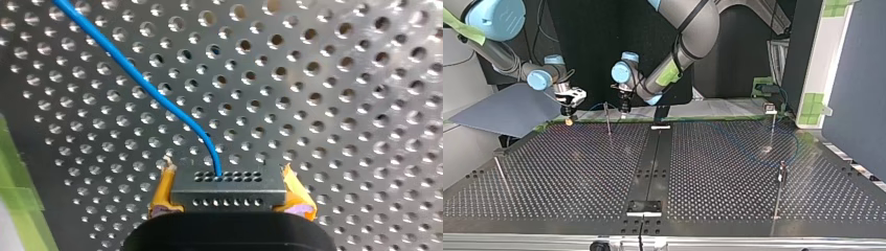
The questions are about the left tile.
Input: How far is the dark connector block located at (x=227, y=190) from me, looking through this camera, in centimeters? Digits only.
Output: 11.2
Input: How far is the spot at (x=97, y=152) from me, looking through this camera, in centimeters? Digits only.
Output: 25.5
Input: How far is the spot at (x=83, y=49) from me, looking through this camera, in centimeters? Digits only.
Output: 21.8
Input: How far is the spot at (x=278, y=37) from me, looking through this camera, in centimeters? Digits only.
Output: 19.7
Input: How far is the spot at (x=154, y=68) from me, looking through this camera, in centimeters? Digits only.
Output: 21.6
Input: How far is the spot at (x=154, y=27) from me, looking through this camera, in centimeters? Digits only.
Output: 20.5
